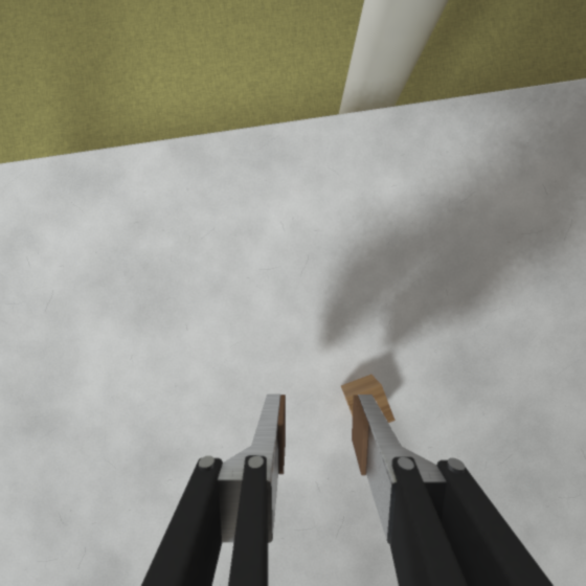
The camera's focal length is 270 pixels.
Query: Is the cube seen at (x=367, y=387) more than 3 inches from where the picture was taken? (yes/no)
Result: Yes.
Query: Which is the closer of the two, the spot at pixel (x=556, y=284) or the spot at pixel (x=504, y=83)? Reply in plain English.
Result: Measured from the camera, the closer of the spot at pixel (x=556, y=284) and the spot at pixel (x=504, y=83) is the spot at pixel (x=556, y=284).
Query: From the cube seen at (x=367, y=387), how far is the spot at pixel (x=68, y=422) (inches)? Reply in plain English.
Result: A straight line from the cube seen at (x=367, y=387) to the spot at pixel (x=68, y=422) would be 7.6 inches long.
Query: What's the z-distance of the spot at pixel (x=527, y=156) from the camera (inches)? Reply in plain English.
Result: The camera is separated from the spot at pixel (x=527, y=156) by 6.9 inches.
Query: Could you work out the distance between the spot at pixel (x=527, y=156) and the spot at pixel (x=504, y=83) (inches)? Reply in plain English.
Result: Measured in 3D, the distance from the spot at pixel (x=527, y=156) to the spot at pixel (x=504, y=83) is 43.5 inches.
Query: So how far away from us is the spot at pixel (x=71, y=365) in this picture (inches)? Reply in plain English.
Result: Seen from the camera, the spot at pixel (x=71, y=365) lies at a depth of 7.1 inches.
